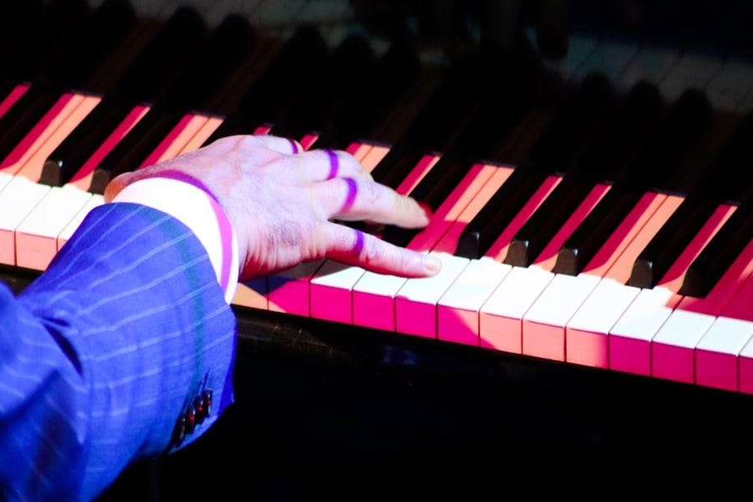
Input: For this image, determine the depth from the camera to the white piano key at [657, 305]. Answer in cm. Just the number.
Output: 93.4
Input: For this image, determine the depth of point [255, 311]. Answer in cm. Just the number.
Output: 103.4
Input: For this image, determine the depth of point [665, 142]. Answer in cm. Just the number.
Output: 99.6
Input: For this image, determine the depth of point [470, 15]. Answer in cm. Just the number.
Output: 101.6
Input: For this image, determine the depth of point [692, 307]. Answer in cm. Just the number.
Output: 93.0
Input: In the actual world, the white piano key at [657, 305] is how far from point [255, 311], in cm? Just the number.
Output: 24.1
